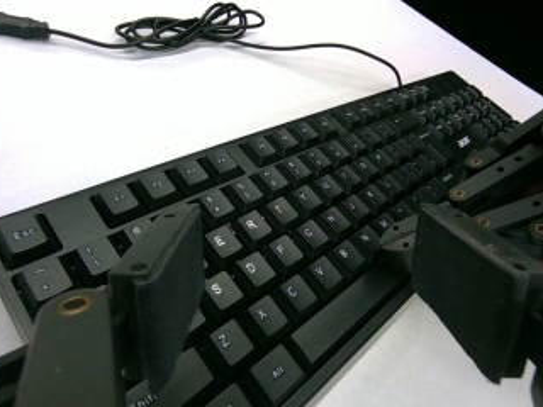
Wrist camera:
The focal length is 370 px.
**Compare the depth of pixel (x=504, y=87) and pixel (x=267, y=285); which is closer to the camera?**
pixel (x=267, y=285)

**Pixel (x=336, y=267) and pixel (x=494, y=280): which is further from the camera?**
pixel (x=336, y=267)

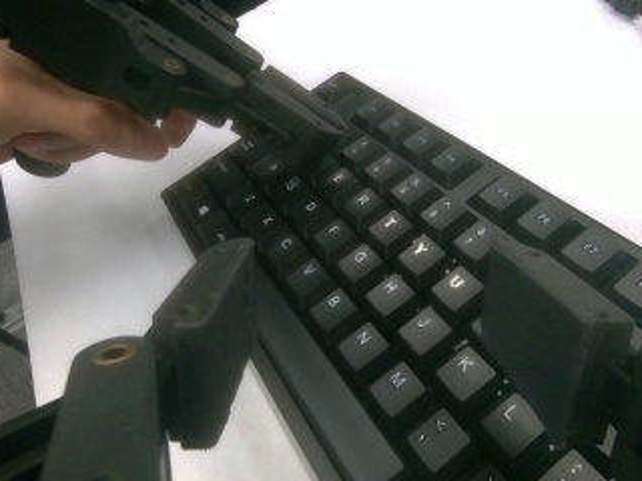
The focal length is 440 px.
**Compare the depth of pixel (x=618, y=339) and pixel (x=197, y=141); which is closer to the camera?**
pixel (x=618, y=339)

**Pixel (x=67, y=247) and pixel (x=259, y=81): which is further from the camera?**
pixel (x=67, y=247)

